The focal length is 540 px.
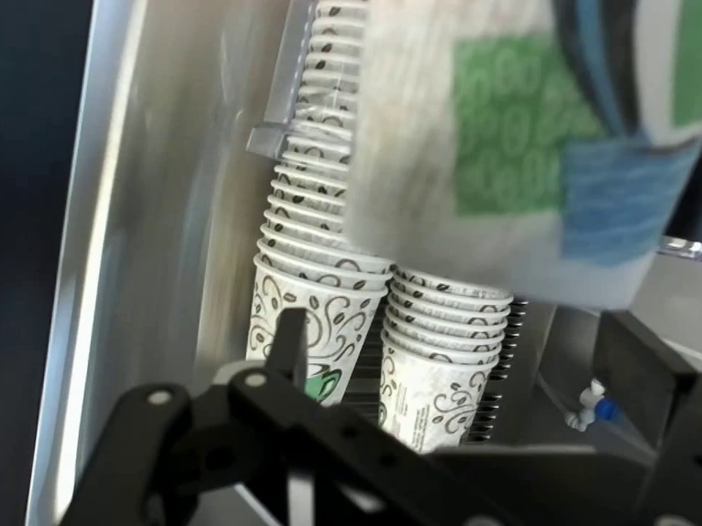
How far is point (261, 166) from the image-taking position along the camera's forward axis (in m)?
0.40

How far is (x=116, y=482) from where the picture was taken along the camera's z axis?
3.34 inches

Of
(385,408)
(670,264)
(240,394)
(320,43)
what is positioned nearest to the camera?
(240,394)

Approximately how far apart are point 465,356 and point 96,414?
0.28 meters

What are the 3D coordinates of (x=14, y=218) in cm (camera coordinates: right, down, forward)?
(-20.9, -2.8, 33.3)

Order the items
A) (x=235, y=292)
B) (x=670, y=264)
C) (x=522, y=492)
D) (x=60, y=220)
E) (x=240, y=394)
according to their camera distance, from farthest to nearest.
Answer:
(x=670, y=264) → (x=235, y=292) → (x=60, y=220) → (x=240, y=394) → (x=522, y=492)

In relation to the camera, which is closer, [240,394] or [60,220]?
[240,394]

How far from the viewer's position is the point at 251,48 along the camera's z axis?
0.37 metres

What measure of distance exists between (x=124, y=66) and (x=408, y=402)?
28.8cm

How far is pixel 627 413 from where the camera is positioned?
0.14 metres

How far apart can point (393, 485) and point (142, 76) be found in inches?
13.25

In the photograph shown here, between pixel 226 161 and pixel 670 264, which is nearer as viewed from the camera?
pixel 226 161

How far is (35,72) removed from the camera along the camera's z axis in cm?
31.3

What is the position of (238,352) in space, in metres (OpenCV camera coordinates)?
(-0.096, 0.076, 0.457)

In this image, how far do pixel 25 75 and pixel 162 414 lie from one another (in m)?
0.29

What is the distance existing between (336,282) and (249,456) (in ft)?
0.63

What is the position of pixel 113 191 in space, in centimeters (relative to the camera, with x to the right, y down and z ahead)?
(-15.9, -4.8, 35.9)

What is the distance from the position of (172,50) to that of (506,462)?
34.0 cm

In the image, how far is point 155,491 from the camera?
0.285ft

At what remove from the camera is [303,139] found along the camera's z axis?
30.0cm

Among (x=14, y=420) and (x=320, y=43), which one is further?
(x=14, y=420)

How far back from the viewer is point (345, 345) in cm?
32.2

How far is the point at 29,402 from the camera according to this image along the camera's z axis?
37.8 centimetres
